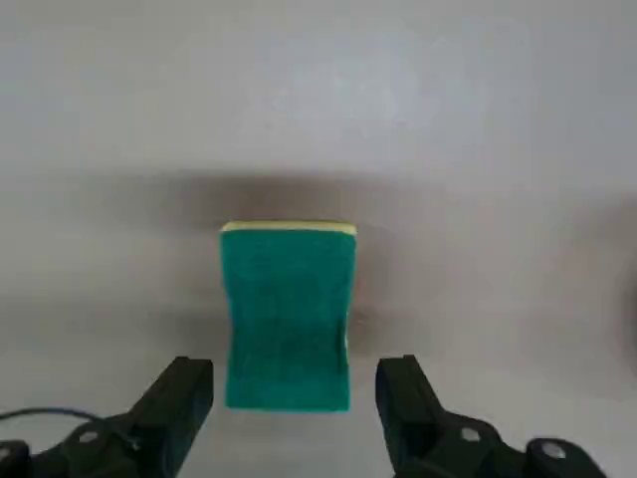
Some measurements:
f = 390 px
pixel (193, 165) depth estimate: 20.8 cm.
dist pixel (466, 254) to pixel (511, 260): 2.7 cm.
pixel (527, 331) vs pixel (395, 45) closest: Pixel (395, 45).
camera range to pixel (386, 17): 19.3 cm.
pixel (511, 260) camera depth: 22.5 cm.
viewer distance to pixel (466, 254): 22.3 cm.
